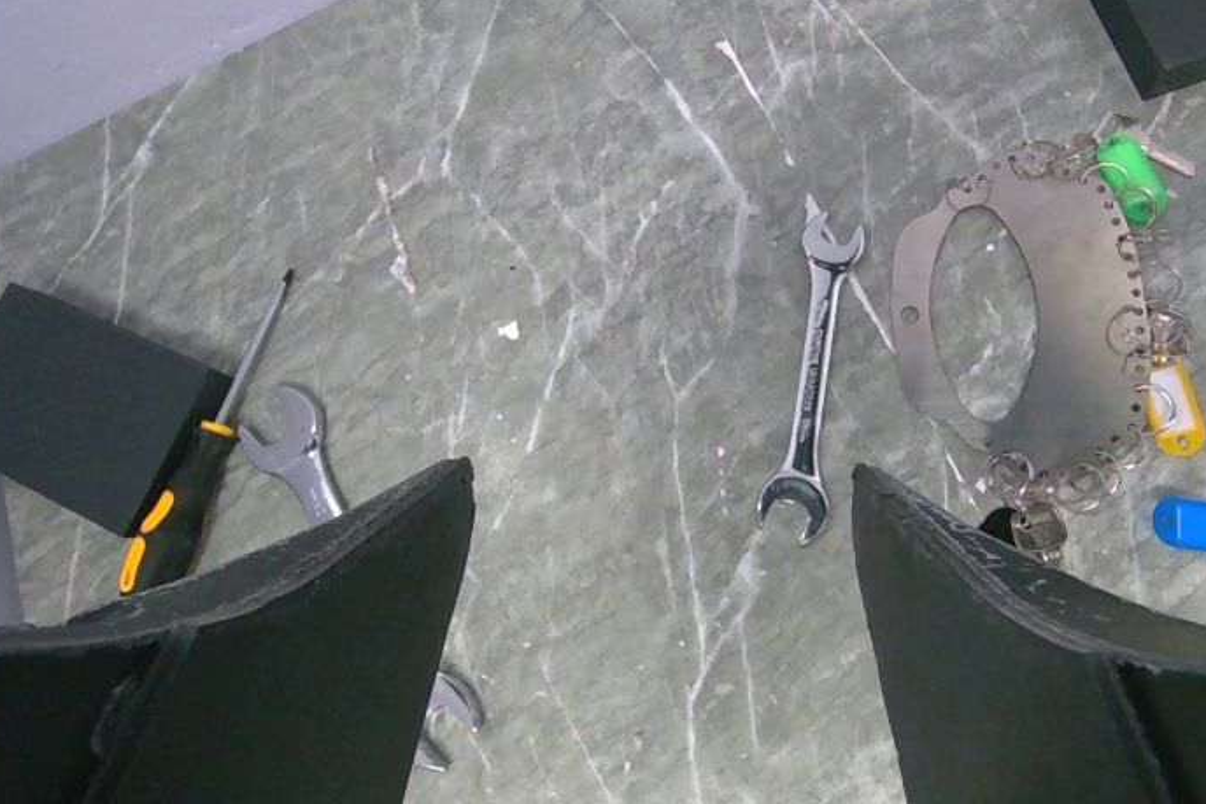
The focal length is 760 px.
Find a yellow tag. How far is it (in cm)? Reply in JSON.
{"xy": [1175, 402], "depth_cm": 35.1}
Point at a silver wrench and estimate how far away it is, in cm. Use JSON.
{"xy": [793, 487], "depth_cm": 37.4}
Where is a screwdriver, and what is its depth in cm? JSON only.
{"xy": [169, 540], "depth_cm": 40.0}
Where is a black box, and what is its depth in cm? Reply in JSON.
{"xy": [1201, 20], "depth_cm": 37.2}
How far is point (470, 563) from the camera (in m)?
0.393
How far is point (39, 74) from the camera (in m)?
0.472
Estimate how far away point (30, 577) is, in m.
0.434
